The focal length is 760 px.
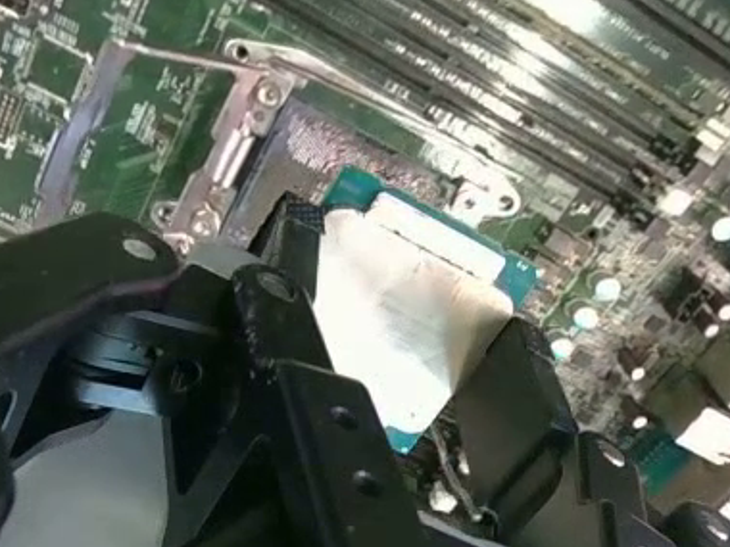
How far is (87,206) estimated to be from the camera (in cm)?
24.6

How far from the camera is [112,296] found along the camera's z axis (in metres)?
0.096

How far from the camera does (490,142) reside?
24.2 centimetres

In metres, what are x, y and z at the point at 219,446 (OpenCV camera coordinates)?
(-0.019, 0.022, 0.096)

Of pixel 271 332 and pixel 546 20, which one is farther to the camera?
pixel 546 20

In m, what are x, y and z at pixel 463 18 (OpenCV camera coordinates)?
(0.028, -0.073, 0.225)

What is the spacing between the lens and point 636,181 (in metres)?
0.243

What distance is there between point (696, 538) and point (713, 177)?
6.70 inches

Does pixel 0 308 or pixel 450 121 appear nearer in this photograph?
pixel 0 308

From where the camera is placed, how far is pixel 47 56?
226 millimetres

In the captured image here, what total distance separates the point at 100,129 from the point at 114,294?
15.5 centimetres

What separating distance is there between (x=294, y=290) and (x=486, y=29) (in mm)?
140

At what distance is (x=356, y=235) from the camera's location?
0.144 m

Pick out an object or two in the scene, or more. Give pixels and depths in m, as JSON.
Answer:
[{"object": "cpu", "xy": [387, 285], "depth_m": 0.148}]

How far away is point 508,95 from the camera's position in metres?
0.235

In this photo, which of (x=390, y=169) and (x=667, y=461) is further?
(x=667, y=461)

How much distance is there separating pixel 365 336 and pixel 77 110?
0.084m

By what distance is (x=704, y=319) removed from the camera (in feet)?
0.867
